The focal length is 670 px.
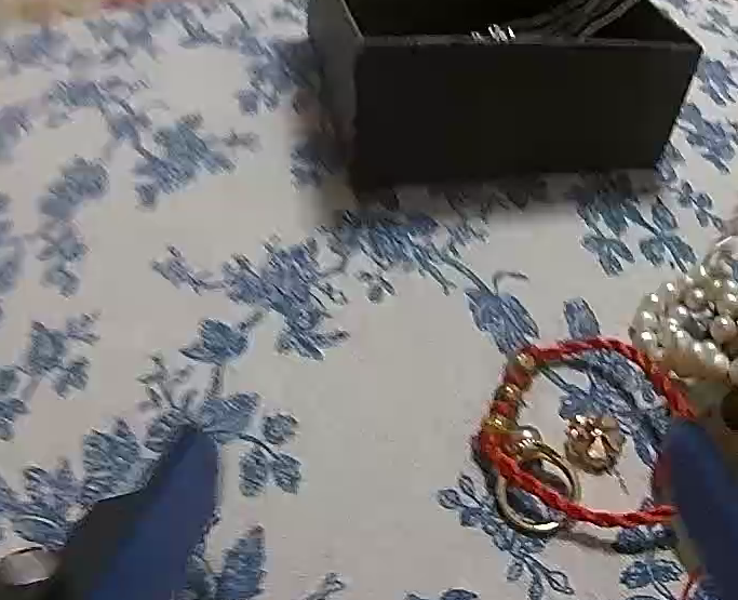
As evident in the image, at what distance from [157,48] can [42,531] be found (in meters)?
0.233

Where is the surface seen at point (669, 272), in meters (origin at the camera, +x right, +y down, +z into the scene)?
(0.101, -0.008, 0.207)

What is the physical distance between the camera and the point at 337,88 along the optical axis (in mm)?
230

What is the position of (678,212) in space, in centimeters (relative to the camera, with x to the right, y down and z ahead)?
(11.6, -3.2, 23.0)

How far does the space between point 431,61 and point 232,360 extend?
0.346 feet

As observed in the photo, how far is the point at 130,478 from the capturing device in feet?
0.498

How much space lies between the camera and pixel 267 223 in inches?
8.45

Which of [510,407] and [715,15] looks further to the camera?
[715,15]

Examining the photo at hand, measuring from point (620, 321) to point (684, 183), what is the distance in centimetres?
8.9

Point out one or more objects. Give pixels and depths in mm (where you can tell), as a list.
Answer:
- red cord bracelet (572,435)
- round table (38,276): 193 mm
- gold ring (532,496)
- black box (501,60): 196 mm

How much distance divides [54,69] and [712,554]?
1.036 ft

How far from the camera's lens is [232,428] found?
0.163 m

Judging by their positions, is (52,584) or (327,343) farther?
(327,343)

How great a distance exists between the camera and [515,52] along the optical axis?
7.66 inches

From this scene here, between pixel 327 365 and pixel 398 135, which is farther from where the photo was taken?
pixel 398 135

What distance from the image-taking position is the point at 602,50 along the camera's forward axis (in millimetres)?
199

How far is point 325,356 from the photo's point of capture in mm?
180

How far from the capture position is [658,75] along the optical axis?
21.0cm
